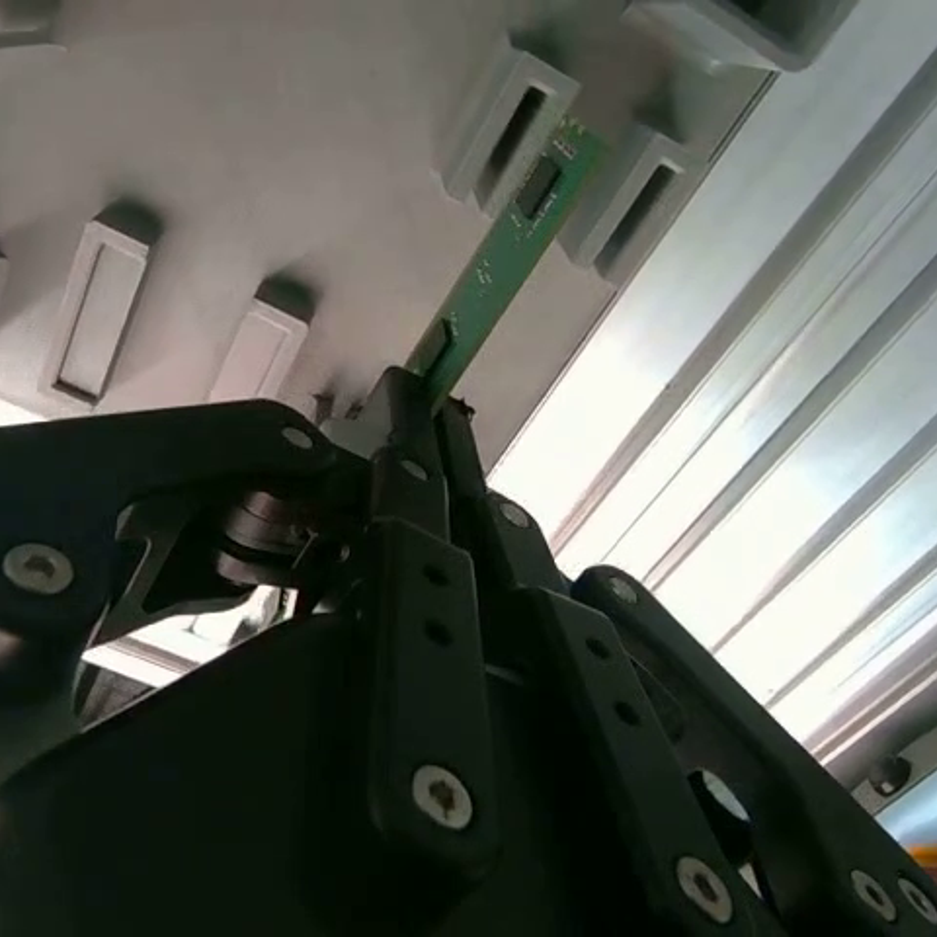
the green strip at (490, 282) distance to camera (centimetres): 16.3
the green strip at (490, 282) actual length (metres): 0.058
